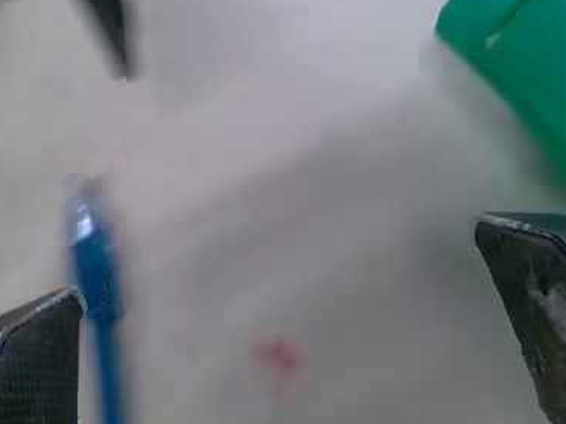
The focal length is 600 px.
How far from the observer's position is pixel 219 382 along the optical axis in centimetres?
14.8

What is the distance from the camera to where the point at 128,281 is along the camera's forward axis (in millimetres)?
166

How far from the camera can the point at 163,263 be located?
0.17m

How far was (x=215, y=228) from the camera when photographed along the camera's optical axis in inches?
6.83

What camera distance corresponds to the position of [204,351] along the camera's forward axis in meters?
0.15

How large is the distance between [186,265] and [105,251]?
0.02 metres

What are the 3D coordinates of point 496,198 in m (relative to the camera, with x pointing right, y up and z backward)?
(0.059, 0.004, -0.174)

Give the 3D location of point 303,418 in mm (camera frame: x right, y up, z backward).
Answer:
(5, -50, -142)

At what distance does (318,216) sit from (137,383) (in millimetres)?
68

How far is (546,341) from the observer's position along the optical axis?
8.4cm

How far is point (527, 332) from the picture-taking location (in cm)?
9.0

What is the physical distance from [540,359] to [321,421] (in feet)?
0.22

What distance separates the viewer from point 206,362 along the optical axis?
0.15 metres

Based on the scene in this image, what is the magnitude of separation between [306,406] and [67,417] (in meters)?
0.07

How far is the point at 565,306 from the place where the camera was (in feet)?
0.26

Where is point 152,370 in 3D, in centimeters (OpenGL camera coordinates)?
(-3.4, -4.1, -15.1)

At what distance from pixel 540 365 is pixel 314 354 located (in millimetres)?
71
